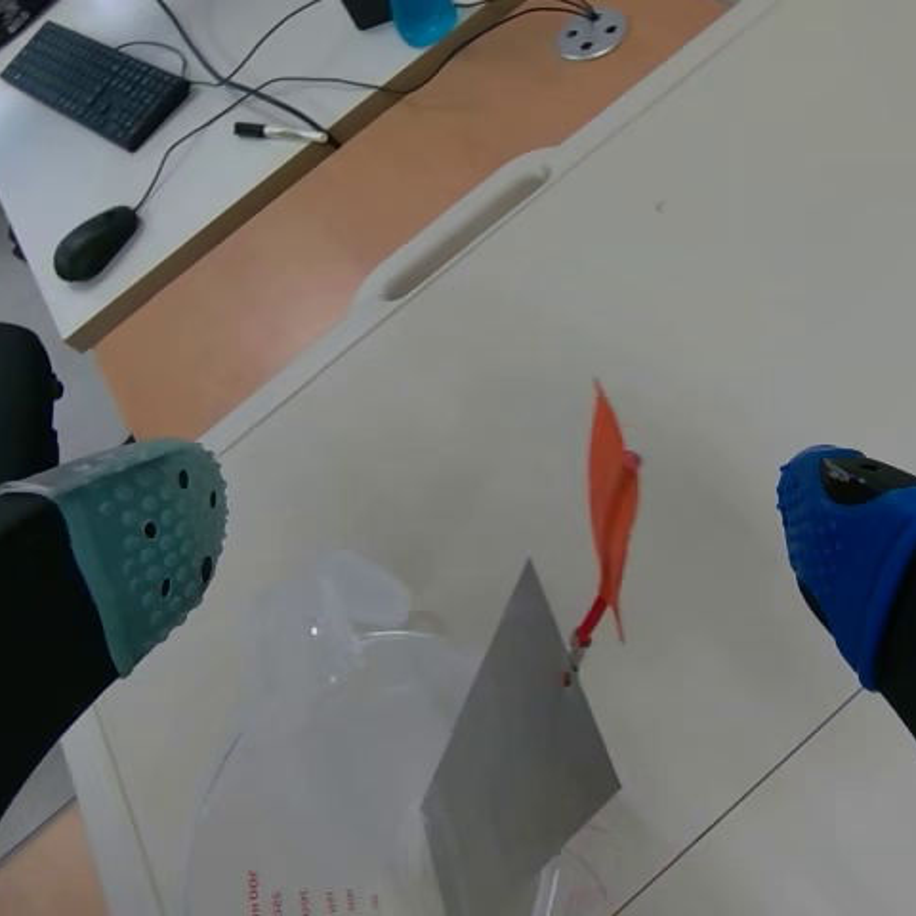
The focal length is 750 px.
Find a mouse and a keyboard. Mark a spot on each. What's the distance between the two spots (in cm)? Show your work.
Mouse: pixel (88, 249), depth ≈ 79.4 cm
Keyboard: pixel (100, 86), depth ≈ 96.0 cm
Gap across the image ≈ 27.5 cm
Depth gap = 96.0 − 79.4 = 16.6 cm
Total distance = √(gap across the image² + depth gap²) = √(27.5² + 16.6²) = 32.1 cm
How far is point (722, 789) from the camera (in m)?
0.24
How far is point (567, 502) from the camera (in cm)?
29.4
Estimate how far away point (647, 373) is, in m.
0.31
